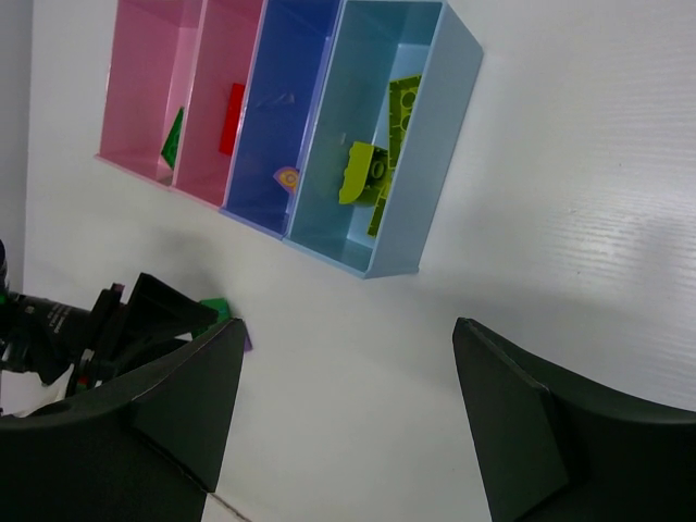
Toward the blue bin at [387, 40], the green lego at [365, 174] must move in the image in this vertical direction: up.
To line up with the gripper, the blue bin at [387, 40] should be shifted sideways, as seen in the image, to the left.
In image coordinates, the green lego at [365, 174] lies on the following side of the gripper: right.
